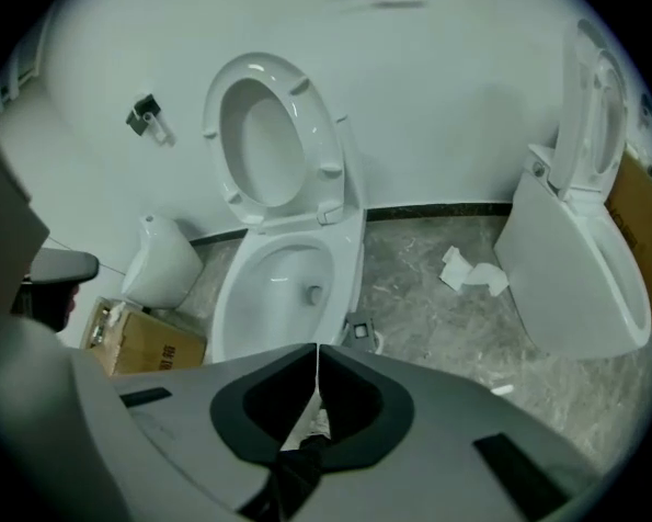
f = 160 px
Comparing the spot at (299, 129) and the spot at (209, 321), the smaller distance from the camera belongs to the spot at (299, 129).
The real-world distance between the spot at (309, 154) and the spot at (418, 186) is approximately 61.6 centimeters.
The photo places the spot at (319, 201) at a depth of 39.4 centimeters.
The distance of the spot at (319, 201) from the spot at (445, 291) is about 60.4 centimeters.
